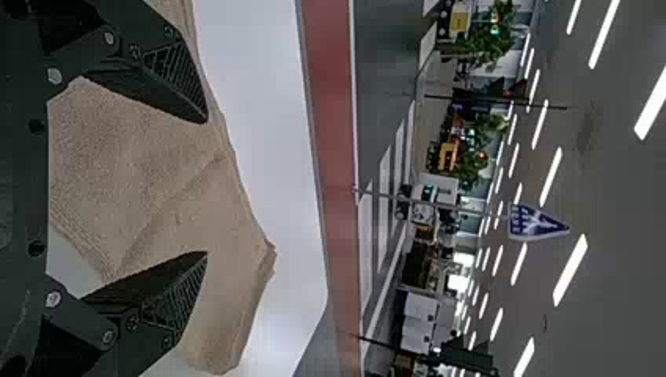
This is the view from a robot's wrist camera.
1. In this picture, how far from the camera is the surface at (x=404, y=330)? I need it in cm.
844.9 centimetres
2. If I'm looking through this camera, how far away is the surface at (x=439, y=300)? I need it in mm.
8541 millimetres
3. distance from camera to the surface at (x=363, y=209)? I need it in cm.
429.6 centimetres
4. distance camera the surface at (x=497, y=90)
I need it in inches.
242.9 inches
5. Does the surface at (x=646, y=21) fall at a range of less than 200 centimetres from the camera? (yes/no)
No
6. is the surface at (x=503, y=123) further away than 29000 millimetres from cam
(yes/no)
No
